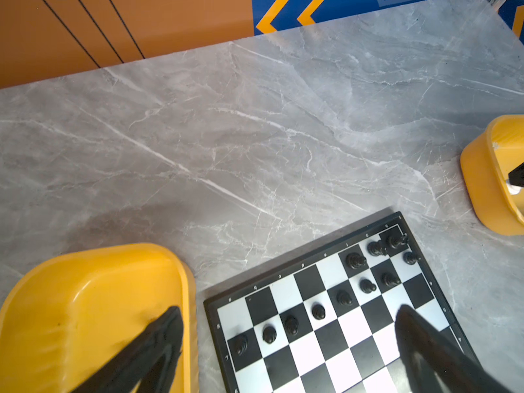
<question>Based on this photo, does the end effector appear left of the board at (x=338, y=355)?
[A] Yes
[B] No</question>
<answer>A</answer>
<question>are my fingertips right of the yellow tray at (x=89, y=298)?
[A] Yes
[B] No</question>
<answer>A</answer>
